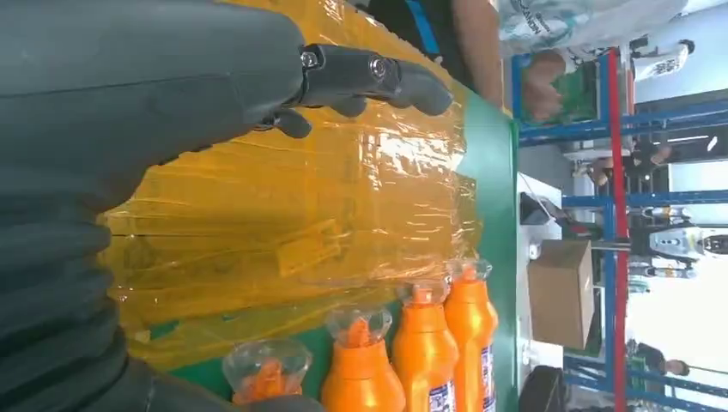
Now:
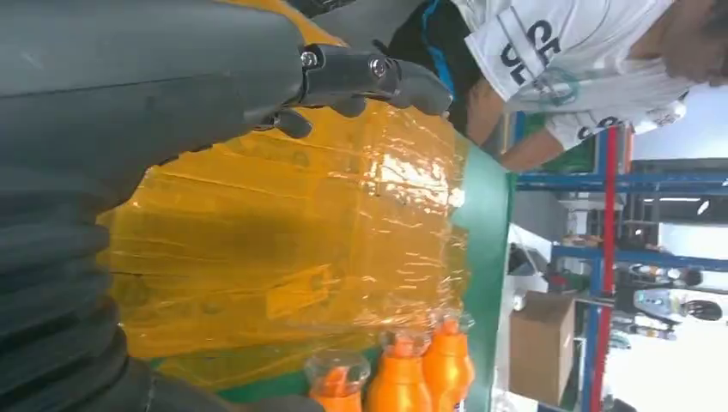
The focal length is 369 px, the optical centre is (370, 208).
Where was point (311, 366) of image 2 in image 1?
[332, 321]
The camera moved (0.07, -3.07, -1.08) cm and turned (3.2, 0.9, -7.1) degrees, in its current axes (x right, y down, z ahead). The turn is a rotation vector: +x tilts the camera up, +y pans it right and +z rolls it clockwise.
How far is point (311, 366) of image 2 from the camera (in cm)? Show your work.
In image 1: (332, 321)
Lens distortion: small
Without the rotation = (332, 321) rotated by (-3.2, -0.9, 7.1) degrees = (310, 338)
Shift in y = 338 - 366 = -28 px
Pixels from centre = 338 - 208 = 130 px
Depth = (focal length × move down - pixels from centre × move ahead) / shift = (369 × (-3.07) - 130 × (-1.08)) / (-28) = (-1132.83 - (-140.4)) / (-28) = -992.43 / (-28) = 35.4 cm
